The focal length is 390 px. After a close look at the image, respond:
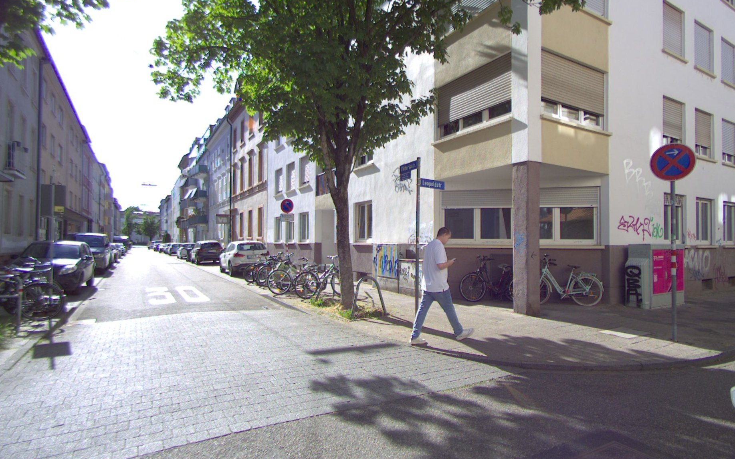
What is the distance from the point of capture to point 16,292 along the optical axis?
718 cm

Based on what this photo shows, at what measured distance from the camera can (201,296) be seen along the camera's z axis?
33.9 feet

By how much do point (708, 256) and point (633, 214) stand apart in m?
4.78

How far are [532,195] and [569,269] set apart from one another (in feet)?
9.08

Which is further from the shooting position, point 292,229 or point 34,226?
point 34,226

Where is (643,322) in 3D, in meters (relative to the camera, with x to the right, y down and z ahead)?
(4.99, 1.62, 7.13)

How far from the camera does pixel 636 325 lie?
272 inches

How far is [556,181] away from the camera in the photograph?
10055 mm

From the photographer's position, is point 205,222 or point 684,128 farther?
point 205,222

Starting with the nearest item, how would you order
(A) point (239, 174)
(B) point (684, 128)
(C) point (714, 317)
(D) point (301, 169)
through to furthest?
(C) point (714, 317) → (B) point (684, 128) → (D) point (301, 169) → (A) point (239, 174)

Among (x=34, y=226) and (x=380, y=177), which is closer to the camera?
(x=380, y=177)

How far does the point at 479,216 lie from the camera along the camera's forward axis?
10.6 m

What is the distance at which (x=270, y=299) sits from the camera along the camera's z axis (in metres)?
10.5

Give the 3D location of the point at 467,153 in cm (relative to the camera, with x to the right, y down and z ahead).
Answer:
(240, -176, 951)

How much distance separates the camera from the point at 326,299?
33.0 ft

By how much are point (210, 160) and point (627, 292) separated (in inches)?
1615

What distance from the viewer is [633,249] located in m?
9.57

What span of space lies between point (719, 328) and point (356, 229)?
10.2 metres

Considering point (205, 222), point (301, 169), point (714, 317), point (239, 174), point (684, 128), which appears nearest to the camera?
point (714, 317)

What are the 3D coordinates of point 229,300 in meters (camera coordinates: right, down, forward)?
(-3.45, 1.72, 9.84)

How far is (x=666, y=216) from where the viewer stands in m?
11.6

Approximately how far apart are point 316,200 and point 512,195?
414 inches

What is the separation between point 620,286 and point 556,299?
157cm
